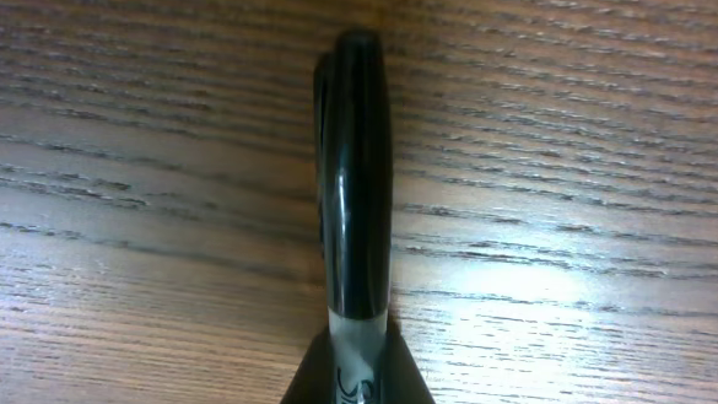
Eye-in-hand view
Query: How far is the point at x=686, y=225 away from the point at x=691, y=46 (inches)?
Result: ~1.4 inches
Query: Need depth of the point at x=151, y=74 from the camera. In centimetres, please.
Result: ~7.1 centimetres
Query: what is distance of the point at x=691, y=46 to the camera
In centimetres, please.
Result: ~6.7 centimetres
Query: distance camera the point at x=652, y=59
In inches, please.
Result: ~2.7 inches
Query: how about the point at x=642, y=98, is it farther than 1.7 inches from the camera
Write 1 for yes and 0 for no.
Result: 1
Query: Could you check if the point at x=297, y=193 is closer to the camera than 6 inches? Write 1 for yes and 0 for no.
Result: 1
